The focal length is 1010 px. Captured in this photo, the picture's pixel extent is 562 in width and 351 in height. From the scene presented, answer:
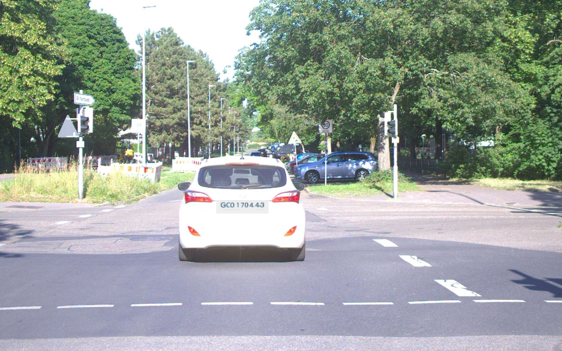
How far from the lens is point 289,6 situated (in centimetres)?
4003

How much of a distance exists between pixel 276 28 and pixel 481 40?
9413 mm

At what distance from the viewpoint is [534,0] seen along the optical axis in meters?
47.7

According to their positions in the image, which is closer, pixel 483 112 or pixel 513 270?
pixel 513 270

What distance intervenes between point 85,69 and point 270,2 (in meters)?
40.1

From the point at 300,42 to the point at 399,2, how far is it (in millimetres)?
4223

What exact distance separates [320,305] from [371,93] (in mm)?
28470

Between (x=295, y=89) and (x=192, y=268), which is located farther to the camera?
(x=295, y=89)

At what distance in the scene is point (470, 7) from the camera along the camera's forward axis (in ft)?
133

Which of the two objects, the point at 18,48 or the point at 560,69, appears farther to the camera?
the point at 18,48

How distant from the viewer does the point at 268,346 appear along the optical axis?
8.07 metres

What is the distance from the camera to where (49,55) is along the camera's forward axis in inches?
2630

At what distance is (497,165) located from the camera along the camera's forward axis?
162 ft

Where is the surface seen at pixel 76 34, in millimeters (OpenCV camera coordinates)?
(-16108, -11046, 79836)

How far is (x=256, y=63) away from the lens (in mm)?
43124

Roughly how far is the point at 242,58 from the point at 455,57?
9.38 m

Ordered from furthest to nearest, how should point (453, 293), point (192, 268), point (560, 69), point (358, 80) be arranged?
1. point (560, 69)
2. point (358, 80)
3. point (192, 268)
4. point (453, 293)

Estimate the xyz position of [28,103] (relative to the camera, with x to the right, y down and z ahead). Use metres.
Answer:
(-15.97, -4.52, 63.98)

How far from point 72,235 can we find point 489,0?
2488cm

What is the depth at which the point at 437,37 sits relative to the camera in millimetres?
39109

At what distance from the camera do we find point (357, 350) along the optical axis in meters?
7.97

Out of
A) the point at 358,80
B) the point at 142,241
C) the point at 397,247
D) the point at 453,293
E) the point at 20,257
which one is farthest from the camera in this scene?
the point at 358,80

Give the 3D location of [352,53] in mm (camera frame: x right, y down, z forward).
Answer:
(2677, -4537, 37950)
